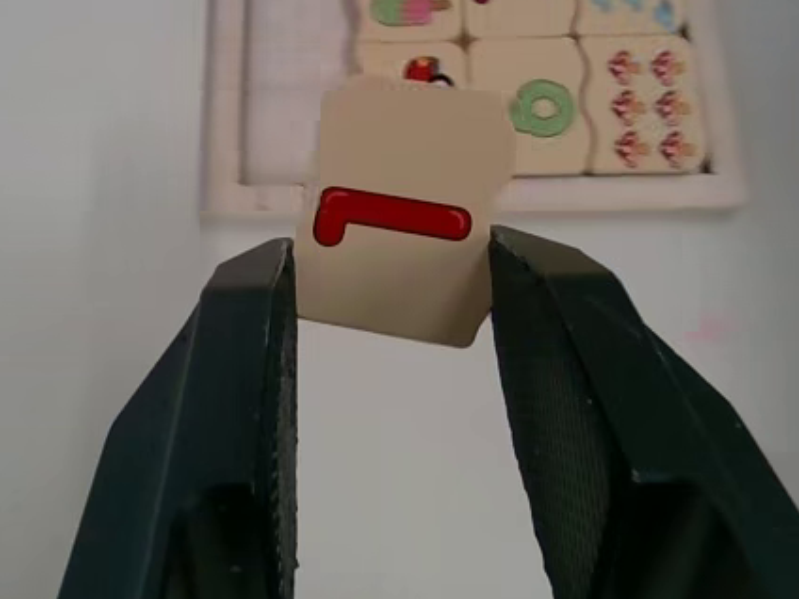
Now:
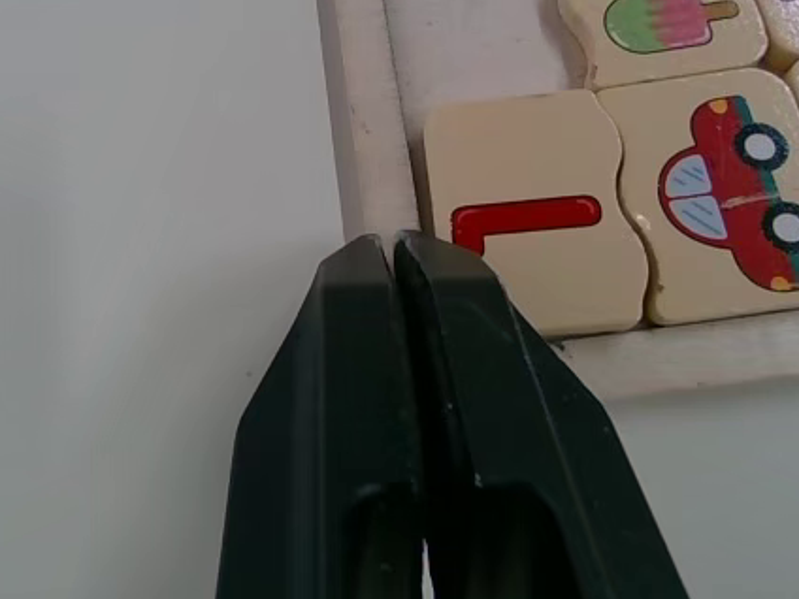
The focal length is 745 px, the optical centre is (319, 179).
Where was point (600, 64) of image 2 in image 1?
[362, 29]
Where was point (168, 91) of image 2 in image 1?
[108, 13]
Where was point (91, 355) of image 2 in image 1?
[45, 163]
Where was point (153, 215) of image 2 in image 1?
[90, 87]
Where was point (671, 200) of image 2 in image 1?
hidden
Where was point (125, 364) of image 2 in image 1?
[64, 170]
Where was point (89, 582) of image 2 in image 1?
[32, 282]
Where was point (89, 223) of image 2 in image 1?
[51, 88]
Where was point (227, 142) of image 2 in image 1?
[139, 48]
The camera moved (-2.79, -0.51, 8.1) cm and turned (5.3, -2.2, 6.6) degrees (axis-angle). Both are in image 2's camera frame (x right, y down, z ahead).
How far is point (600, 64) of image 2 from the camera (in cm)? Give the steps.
Same point in image 1: (362, 29)
Lens distortion: small
With the camera's turn undone = (362, 29) rotated by (-5.3, 2.2, -6.6) degrees = (376, 94)
Parallax in x = 376 − 600 = -224 px
Pixels from centre = 376 − 319 = 57 px
Depth = (focal length × move right − pixels from centre × move ahead) ÷ parallax = (745 × (-2.79) − 57 × 8.1) ÷ (-224) = (-2078.55 − 461.7) ÷ (-224) = -2540.25 ÷ (-224) = 11.3 cm
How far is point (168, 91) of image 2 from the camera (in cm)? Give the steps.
Same point in image 1: (108, 13)
Lens distortion: small
With the camera's turn undone = (108, 13) rotated by (-5.3, 2.2, -6.6) degrees = (128, 108)
Parallax in x = 128 − 168 = -40 px
Pixels from centre = 128 − 319 = -191 px
Depth = (focal length × move right − pixels from centre × move ahead) ÷ parallax = (745 × (-2.79) − (-191) × 8.1) ÷ (-40) = (-2078.55 − (-1547.1)) ÷ (-40) = -531.45 ÷ (-40) = 13.3 cm
